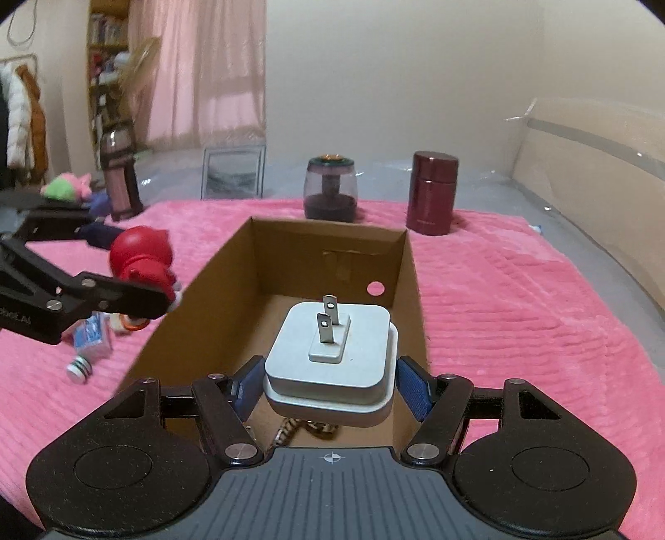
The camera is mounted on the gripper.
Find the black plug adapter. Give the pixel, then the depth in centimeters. This photo doesn't show any black plug adapter.
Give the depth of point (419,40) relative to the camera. Point (419,40) sits about 103.1 cm away.
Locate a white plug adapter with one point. (330,359)
